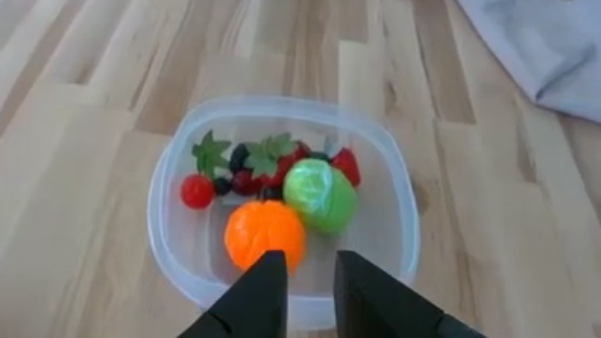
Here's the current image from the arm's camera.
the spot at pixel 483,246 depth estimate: 38.0 cm
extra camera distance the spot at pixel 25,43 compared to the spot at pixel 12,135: 7.2 cm
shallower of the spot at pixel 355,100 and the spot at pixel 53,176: the spot at pixel 53,176
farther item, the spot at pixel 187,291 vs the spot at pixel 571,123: the spot at pixel 571,123
